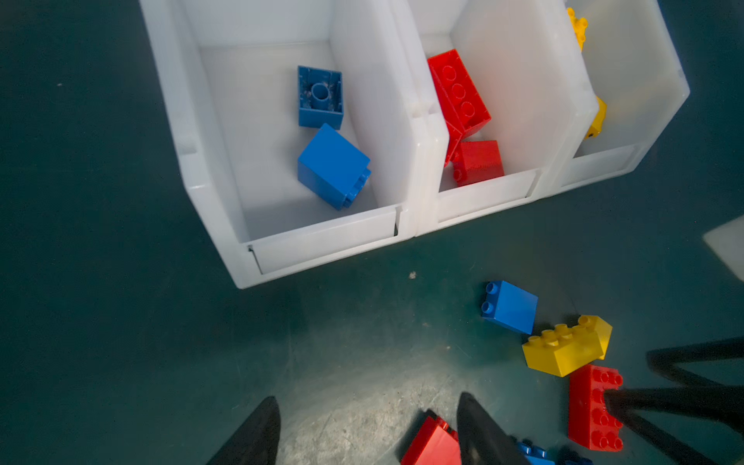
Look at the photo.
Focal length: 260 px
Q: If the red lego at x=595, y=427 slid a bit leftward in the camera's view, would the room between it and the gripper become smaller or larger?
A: smaller
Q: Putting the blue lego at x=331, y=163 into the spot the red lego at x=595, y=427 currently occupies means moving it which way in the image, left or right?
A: right
